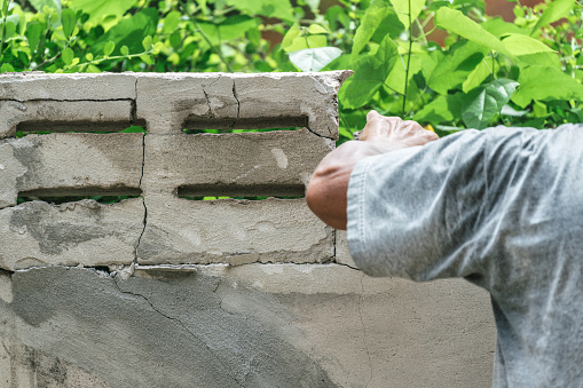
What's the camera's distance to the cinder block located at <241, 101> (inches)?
Depth: 69.0 in.
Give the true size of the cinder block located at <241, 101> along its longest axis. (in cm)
38.0 cm.
